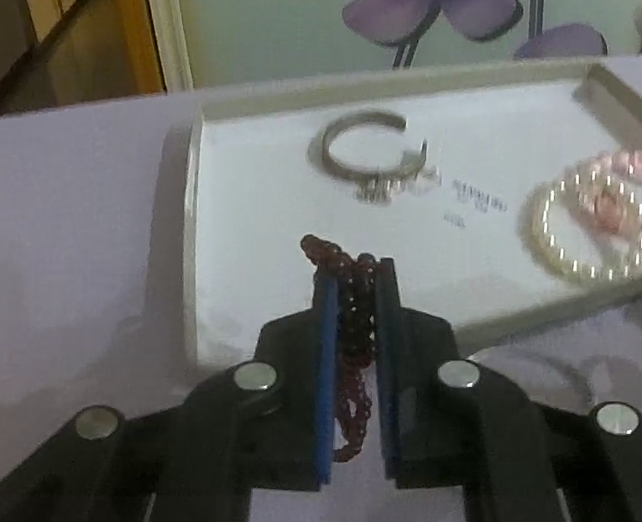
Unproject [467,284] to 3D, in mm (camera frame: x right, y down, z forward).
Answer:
(69, 13, 240)

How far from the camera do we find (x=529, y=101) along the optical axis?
33.8 cm

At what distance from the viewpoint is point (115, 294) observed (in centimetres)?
24.8

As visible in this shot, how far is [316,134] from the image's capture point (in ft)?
1.066

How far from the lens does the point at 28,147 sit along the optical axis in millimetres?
340

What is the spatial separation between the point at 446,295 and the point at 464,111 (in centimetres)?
15.9

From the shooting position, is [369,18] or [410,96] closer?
[410,96]

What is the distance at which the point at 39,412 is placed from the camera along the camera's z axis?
202 millimetres

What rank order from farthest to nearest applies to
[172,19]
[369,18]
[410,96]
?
1. [369,18]
2. [172,19]
3. [410,96]

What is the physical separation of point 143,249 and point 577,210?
24.2 cm

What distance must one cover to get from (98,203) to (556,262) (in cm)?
26.1

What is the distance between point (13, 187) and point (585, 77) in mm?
427

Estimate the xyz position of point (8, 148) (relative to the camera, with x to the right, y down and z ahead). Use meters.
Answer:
(-0.243, -0.073, 0.340)

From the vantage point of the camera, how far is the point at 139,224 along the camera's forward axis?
281 mm

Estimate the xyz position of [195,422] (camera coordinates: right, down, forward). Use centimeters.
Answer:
(-1.9, 2.6, 7.6)

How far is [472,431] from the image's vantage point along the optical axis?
2.90 inches

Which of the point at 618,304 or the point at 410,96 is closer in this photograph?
the point at 618,304

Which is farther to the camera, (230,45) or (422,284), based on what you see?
(230,45)

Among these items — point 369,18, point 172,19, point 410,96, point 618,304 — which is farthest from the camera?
point 369,18

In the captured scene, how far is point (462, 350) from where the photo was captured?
0.210 m

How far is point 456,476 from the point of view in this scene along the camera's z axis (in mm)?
74

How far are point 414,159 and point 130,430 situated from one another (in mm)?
255

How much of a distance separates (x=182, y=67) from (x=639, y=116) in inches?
23.79
